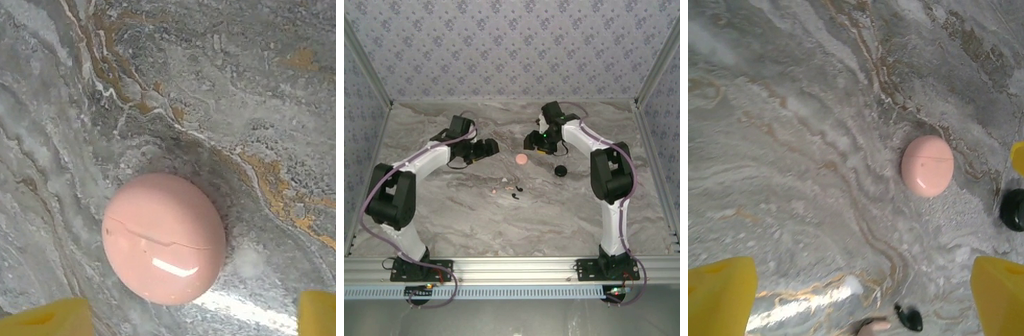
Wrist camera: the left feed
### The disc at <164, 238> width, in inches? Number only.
1.9

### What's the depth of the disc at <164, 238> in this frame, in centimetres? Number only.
13.8

